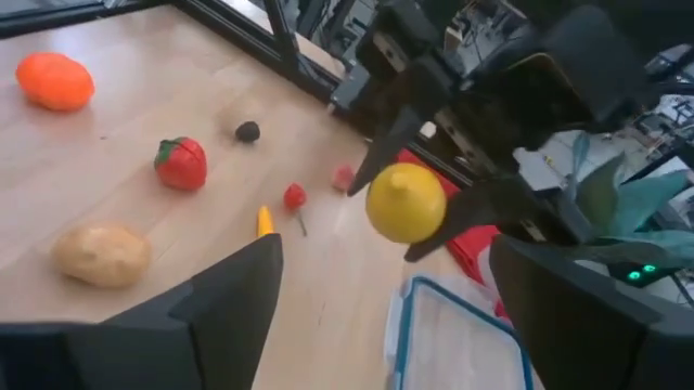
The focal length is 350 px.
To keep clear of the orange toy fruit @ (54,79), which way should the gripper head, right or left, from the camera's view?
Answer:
right
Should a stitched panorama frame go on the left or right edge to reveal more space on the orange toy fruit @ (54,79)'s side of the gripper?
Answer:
left
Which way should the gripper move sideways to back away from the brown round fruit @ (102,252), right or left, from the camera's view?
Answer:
right
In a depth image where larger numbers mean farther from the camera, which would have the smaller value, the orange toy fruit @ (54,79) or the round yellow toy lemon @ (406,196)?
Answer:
the round yellow toy lemon
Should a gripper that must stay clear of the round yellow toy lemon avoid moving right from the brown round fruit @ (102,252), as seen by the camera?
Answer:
yes
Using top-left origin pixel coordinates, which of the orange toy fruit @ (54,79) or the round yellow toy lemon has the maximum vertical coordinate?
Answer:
the round yellow toy lemon
